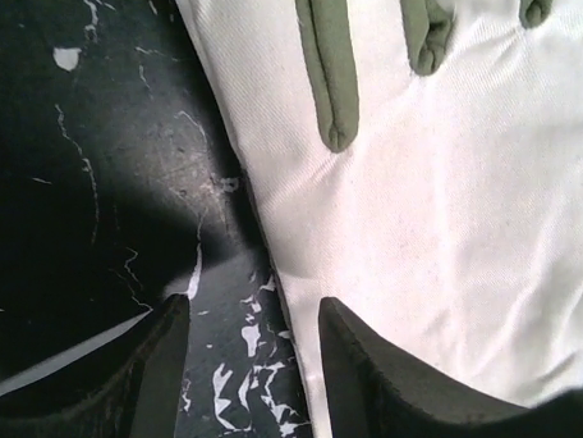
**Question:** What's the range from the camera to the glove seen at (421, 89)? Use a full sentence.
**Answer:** The camera depth at the glove seen at (421, 89) is 6.5 inches.

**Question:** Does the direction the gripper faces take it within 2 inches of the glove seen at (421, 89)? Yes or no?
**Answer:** No.

